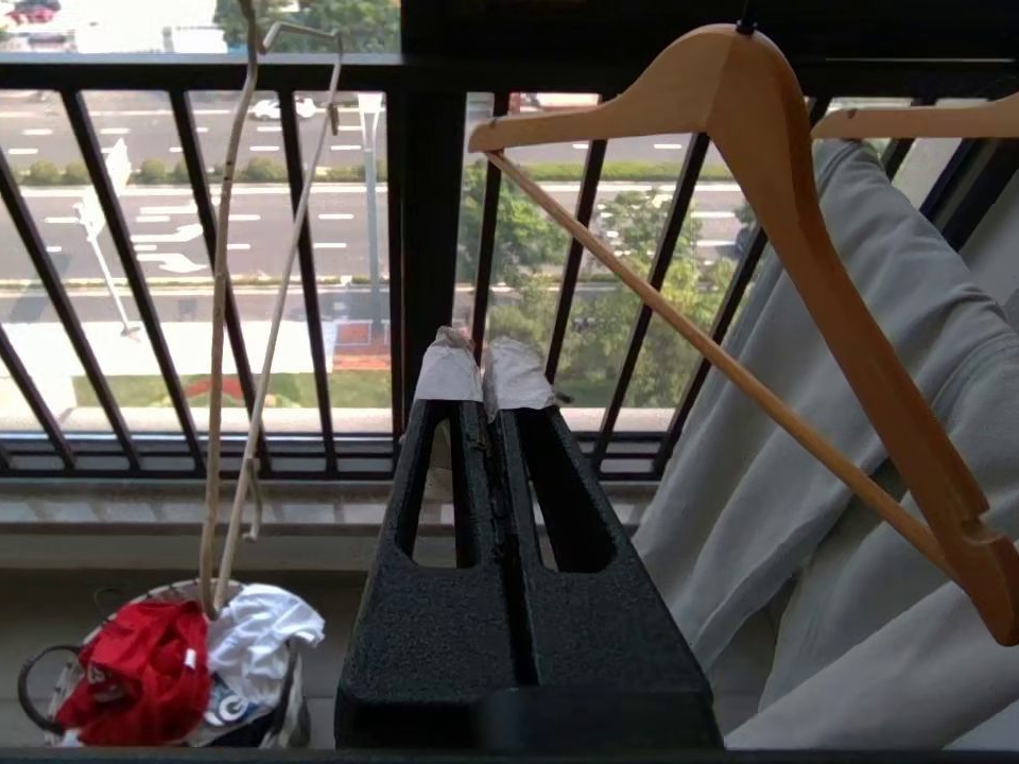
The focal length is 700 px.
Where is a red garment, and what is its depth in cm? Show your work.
Location: (137, 701)
Edge pixels: (85, 673), (208, 673)
Apparent size = 208 - 85 = 123 px
Real size ≈ 16.5 cm
Distance = focal length · real size / apparent size = 700 · 16.5 / 123 = 93.9 cm
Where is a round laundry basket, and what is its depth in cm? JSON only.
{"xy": [278, 730], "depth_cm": 99.0}
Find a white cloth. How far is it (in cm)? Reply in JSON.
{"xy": [264, 619], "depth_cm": 108.6}
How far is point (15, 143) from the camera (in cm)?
84.1
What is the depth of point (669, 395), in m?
1.257
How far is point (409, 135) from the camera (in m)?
0.822
